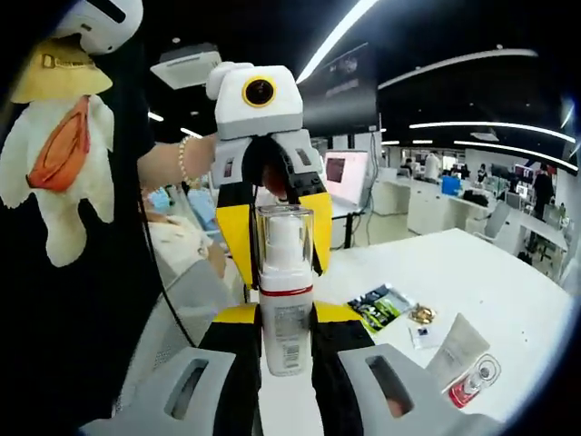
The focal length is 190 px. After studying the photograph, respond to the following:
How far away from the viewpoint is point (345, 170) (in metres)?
0.805

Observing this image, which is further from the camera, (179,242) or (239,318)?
(179,242)

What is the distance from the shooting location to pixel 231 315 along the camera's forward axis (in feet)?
0.287

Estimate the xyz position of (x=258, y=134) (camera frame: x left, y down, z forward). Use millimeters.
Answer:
(26, -76, 160)

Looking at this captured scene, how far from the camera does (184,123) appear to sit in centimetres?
416.1

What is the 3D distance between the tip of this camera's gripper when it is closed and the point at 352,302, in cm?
36.0

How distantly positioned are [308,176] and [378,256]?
2.014 ft

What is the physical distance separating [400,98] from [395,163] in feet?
6.790

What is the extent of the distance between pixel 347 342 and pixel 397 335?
36.3 cm

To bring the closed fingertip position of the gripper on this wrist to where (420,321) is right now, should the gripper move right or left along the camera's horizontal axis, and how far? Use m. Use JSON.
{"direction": "right", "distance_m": 0.293}

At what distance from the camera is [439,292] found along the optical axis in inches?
15.38

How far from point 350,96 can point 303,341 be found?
2.388ft

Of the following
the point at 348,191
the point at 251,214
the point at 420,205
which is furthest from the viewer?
the point at 420,205

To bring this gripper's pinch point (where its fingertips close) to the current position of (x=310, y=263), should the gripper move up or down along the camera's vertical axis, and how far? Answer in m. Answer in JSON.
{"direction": "up", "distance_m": 0.033}

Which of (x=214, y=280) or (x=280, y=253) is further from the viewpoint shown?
(x=214, y=280)

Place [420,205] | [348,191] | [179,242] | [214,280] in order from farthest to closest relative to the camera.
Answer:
[420,205]
[348,191]
[179,242]
[214,280]

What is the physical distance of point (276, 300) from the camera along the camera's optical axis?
0.087 metres

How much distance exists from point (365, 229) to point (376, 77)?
2.657m

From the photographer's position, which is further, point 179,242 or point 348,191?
point 348,191

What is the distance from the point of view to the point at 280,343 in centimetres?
8.9

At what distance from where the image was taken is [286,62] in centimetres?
214.3

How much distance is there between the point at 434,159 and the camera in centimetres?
322.6

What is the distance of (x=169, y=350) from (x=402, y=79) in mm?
3878

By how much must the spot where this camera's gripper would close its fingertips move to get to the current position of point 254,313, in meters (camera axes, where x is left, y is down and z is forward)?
(0.028, -0.006, -0.038)

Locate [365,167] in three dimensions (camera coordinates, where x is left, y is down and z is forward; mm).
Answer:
(-302, -200, 685)

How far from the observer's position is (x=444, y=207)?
6.223ft

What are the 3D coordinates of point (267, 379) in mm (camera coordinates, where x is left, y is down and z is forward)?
(33, 267, 238)
